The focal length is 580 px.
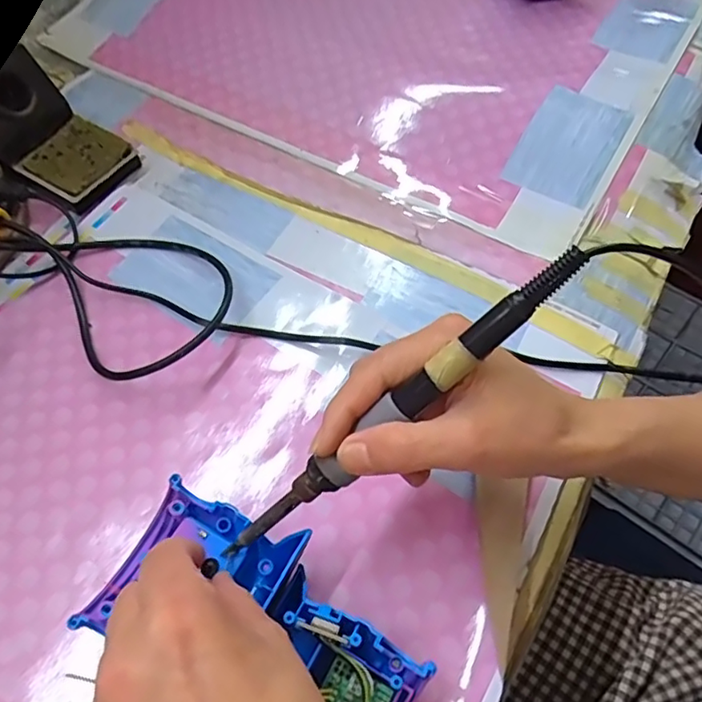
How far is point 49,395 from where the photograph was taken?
0.371m

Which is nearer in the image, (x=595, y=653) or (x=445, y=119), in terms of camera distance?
(x=595, y=653)

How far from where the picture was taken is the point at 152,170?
1.557 feet

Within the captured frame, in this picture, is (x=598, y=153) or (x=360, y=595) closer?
(x=360, y=595)

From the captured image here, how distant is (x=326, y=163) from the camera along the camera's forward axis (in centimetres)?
47.7

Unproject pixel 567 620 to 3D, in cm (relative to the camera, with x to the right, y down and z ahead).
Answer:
(16.4, 20.4, 43.8)

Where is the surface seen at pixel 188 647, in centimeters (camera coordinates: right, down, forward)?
(-5.2, 9.4, 18.4)

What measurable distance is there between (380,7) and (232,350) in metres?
0.388

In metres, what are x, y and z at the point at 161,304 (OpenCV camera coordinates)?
(-0.131, -0.032, 0.401)

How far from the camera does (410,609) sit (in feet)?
0.979

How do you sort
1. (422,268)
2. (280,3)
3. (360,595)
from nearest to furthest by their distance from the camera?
(360,595), (422,268), (280,3)

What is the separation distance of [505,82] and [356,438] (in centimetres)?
38.4

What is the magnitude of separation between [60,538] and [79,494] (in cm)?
2.5

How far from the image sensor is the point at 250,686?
7.35 inches

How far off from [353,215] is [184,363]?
167 mm

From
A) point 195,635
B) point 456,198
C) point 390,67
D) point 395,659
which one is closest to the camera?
point 195,635

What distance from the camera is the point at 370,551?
0.314 metres

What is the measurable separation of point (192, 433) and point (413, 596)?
0.160 m

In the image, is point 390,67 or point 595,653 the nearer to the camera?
point 595,653

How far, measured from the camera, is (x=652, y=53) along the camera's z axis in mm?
509

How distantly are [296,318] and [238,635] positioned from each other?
22.9 cm

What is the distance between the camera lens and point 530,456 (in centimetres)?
24.1

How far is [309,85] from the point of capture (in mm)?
505
